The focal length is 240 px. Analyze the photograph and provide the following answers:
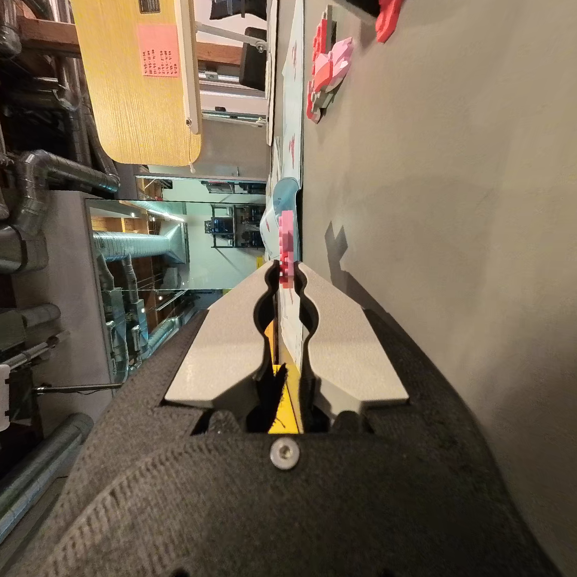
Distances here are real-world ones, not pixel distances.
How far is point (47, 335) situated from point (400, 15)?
3.721 metres

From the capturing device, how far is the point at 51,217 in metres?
2.439

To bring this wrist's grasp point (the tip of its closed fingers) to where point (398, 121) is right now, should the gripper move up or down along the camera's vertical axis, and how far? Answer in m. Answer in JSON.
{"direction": "up", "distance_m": 0.048}

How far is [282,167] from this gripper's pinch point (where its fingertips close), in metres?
0.263

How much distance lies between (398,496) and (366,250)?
0.305 feet

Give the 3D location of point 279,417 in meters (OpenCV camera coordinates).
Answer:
(-0.010, 0.153, 0.288)

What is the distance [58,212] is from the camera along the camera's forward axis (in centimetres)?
244.3

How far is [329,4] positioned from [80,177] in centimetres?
350.6

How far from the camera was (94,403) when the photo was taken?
2.899 metres

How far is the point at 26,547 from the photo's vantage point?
2.171m

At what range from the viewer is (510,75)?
0.052 metres

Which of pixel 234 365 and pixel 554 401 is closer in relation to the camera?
pixel 554 401

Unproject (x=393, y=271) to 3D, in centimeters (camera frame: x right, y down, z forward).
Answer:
(4.1, -0.7, 9.5)

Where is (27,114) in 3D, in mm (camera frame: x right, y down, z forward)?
(-2771, -1845, 2573)

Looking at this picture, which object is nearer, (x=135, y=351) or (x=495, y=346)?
(x=495, y=346)

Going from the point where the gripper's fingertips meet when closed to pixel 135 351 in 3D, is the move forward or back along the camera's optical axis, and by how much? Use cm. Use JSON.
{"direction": "forward", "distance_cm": 406.8}

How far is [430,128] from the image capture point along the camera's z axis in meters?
0.075

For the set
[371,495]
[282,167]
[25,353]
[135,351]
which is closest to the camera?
[371,495]

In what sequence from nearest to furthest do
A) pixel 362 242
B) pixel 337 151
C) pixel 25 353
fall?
pixel 362 242
pixel 337 151
pixel 25 353

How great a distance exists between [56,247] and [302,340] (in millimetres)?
3336

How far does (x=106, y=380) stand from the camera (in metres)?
2.896

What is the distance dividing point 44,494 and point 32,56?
4.590 metres

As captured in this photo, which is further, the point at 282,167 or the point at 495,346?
the point at 282,167

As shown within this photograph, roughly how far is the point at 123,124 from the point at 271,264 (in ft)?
2.012

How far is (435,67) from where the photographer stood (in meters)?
0.073

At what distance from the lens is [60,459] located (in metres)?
2.442

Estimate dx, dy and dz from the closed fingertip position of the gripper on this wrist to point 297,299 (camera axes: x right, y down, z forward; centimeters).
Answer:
(1.0, 2.8, 11.8)
